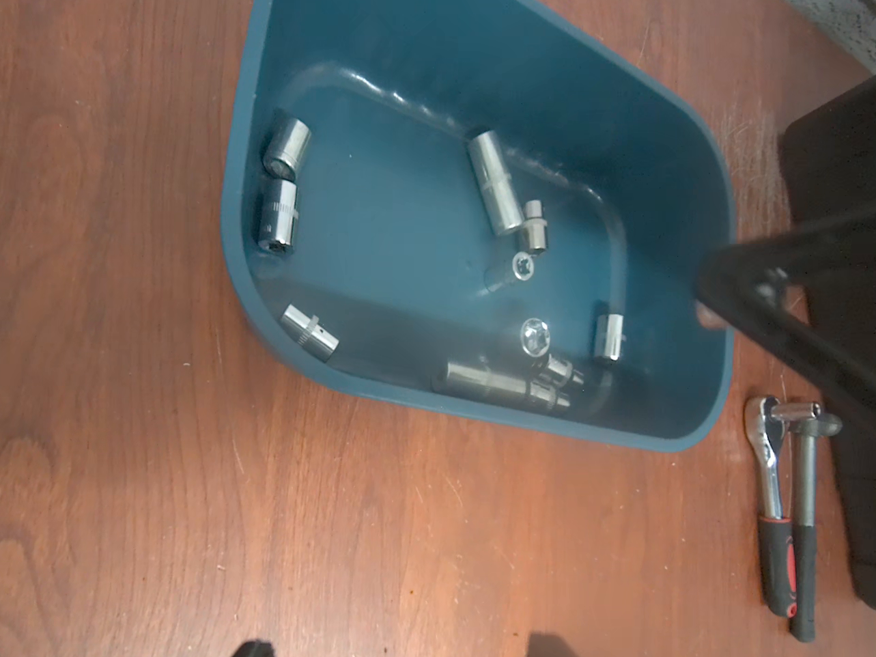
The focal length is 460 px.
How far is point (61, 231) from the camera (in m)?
0.176
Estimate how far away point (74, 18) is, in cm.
18.2
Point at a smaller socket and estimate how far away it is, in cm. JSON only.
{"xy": [512, 270], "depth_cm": 23.6}
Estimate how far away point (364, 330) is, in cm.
22.1
